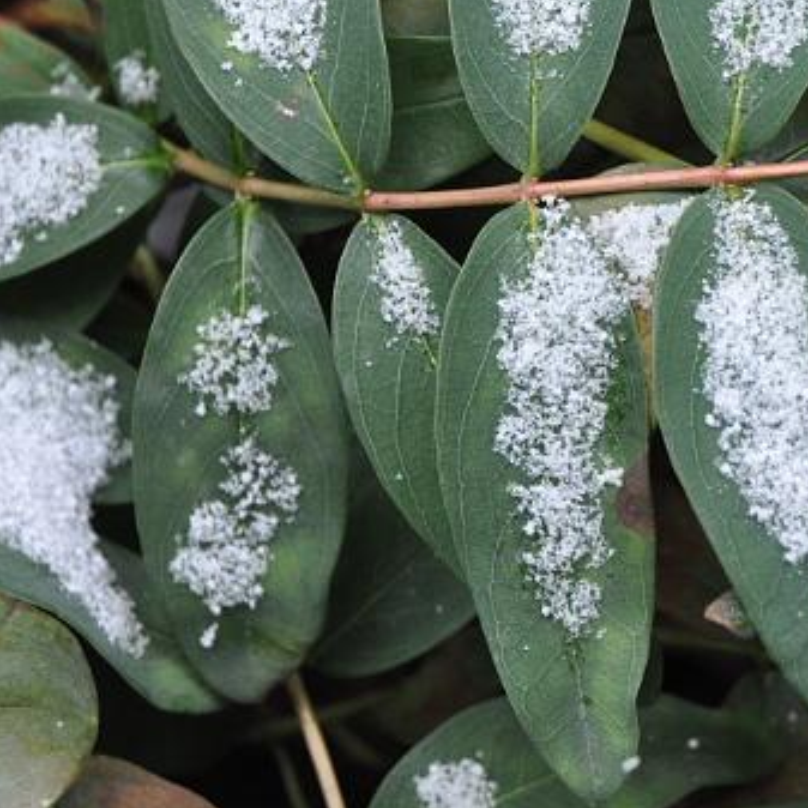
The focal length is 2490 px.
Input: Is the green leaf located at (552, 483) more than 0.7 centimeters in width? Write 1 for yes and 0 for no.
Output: 1
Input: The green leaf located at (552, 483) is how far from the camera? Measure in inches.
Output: around 8.4 inches
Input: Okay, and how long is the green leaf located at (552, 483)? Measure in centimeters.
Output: around 5.1 centimeters
